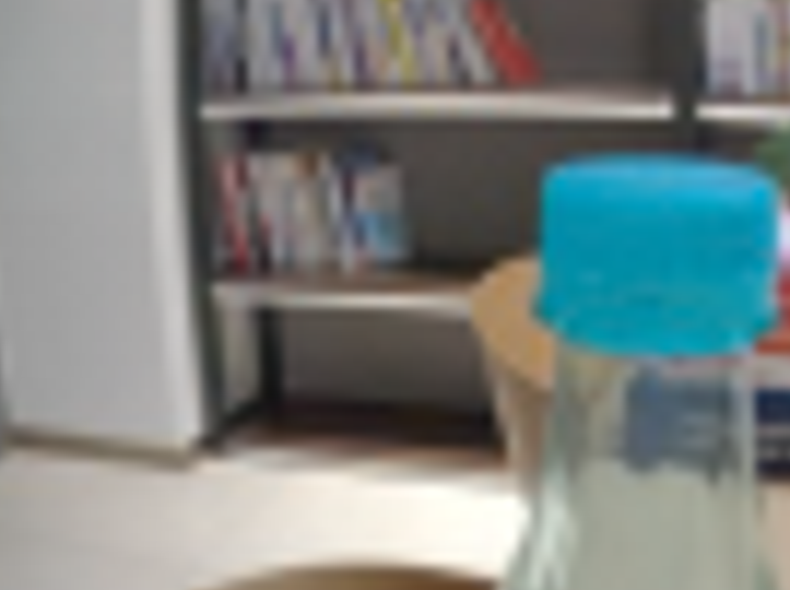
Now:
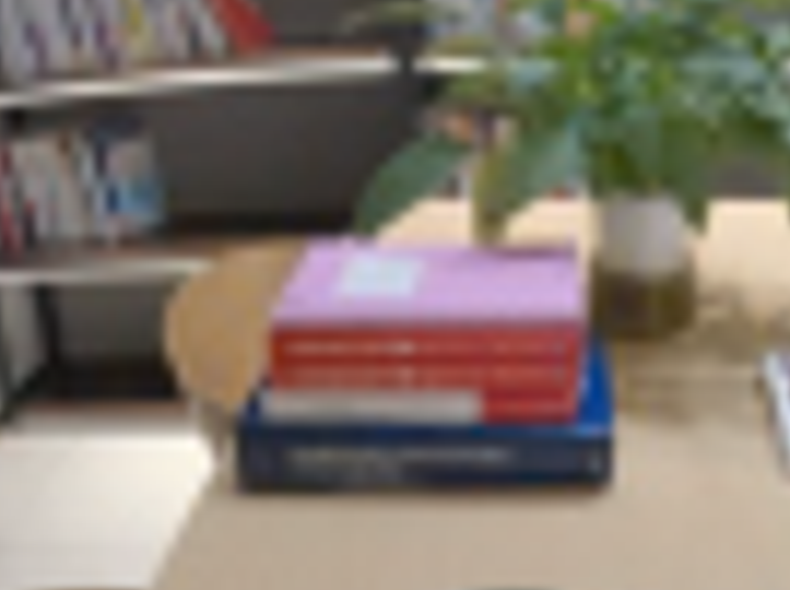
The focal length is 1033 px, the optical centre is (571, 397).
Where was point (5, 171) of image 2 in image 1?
[241, 185]
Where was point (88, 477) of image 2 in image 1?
[298, 509]
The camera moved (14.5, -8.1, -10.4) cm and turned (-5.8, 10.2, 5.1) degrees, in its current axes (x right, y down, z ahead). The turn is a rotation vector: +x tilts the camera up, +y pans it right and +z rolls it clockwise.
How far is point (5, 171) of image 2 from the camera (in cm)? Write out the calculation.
In image 1: (241, 185)
Lens distortion: too large to triangulate
Estimated depth ≈ 213.3 cm
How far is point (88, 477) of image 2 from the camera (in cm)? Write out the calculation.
In image 1: (298, 509)
Lens distortion: too large to triangulate
Estimated depth ≈ 211.3 cm
